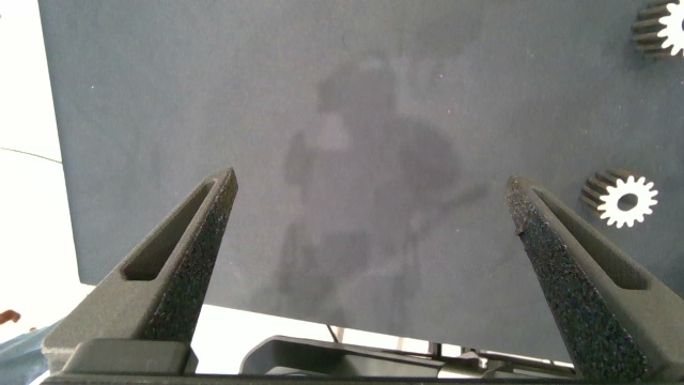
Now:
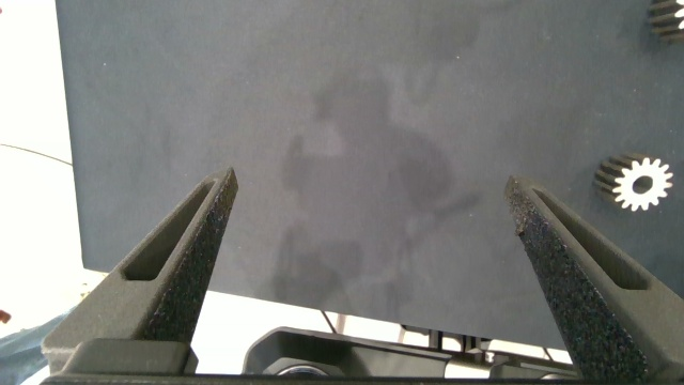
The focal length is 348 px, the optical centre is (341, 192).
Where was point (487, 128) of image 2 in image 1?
[473, 146]
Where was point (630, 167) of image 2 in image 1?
[614, 185]
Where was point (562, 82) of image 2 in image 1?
[547, 100]
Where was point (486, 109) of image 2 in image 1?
[471, 127]
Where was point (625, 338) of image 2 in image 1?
on the gripper
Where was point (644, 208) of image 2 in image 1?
[630, 224]
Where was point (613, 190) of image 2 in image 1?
[598, 208]
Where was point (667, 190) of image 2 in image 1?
[652, 208]
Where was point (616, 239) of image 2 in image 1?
hidden
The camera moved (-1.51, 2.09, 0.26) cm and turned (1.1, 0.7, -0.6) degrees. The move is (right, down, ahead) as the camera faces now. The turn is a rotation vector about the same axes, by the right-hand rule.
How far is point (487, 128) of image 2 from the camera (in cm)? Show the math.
Same point in image 1: (473, 146)
Lens distortion: small
Corrected for the turn = (473, 146) rotated by (-1.1, -0.7, 0.6) degrees = (468, 154)
Shift in y = 154 - 128 = 26 px
Pixels from centre = 154 - 192 = -38 px
Depth = (focal length * move down - pixels from centre * move ahead) / shift = (348 * 2.09 - (-38) * 0.26) / 26 = (727.32 - (-9.88)) / 26 = 737.2 / 26 = 28.4 cm
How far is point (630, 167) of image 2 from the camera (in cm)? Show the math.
Same point in image 1: (614, 185)
Lens distortion: small
Corrected for the turn = (614, 185) rotated by (-1.1, -0.7, 0.6) degrees = (607, 195)
Shift in y = 195 - 167 = 28 px
Pixels from centre = 195 - 192 = 3 px
Depth = (focal length * move down - pixels from centre * move ahead) / shift = (348 * 2.09 - 3 * 0.26) / 28 = (727.32 - 0.78) / 28 = 726.54 / 28 = 25.9 cm
